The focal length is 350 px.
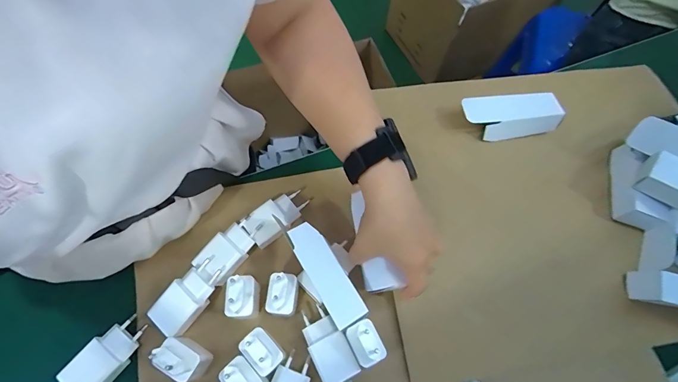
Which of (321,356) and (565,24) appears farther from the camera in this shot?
(565,24)

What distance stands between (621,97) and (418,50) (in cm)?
95.9

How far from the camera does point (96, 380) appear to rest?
33.6cm

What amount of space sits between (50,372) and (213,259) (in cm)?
21.0

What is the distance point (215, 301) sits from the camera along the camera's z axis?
38.6 cm

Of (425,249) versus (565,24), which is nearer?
(425,249)

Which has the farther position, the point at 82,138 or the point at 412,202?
the point at 412,202

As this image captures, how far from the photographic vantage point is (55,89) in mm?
140

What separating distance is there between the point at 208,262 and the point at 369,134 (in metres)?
0.220

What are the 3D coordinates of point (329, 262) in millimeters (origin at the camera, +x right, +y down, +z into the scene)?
(-10, 71, 346)

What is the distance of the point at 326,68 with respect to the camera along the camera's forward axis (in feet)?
0.987

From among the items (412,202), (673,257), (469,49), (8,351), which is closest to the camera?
(412,202)

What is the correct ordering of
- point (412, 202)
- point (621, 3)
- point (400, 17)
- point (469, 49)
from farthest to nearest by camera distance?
point (400, 17)
point (469, 49)
point (621, 3)
point (412, 202)

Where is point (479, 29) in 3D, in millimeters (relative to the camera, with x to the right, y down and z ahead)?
(486, -561, 1212)

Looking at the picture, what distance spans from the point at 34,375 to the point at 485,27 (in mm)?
1385

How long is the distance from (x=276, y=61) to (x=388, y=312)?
286 millimetres

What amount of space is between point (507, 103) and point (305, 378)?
411mm

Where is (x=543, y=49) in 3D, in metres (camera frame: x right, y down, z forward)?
(0.580, -0.400, 0.988)

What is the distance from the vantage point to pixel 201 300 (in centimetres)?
35.7

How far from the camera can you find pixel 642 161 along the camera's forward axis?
43.9cm

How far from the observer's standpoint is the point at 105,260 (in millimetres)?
322

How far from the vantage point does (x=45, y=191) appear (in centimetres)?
17.2

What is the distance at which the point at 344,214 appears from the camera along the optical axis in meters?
0.443
